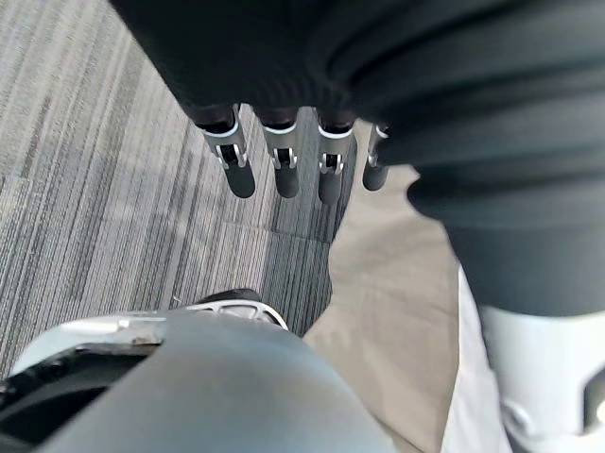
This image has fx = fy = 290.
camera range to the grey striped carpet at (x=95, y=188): 48.4 centimetres
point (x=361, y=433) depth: 10.2 centimetres
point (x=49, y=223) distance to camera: 46.2 centimetres
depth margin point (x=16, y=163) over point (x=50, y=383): 35.6 centimetres
